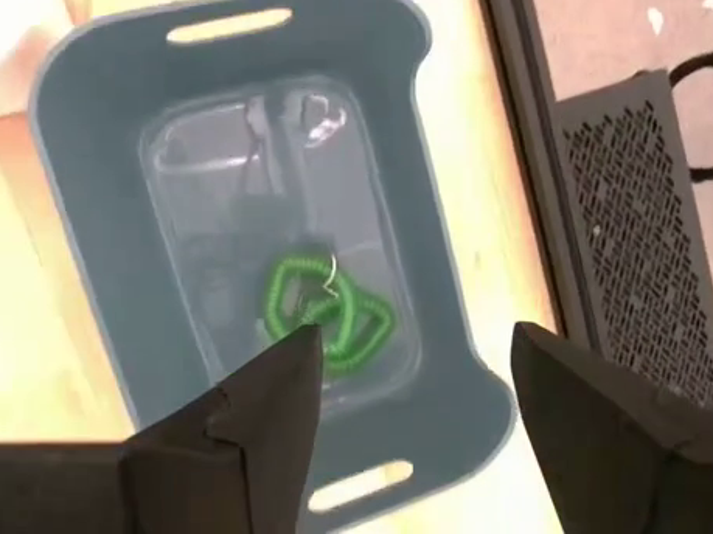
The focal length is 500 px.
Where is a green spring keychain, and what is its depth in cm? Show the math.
Pixel: (348, 308)
Edge pixels: (268, 280), (384, 343)
Apparent size = √((384 − 268)² + (343 − 280)²) = 132 px
Physical size ≈ 6.9 cm
Depth = focal length × physical size / apparent size = 500 × 6.9 / 132 = 26.1 cm
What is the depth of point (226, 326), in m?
0.253
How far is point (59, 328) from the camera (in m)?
0.237
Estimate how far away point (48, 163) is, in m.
0.161
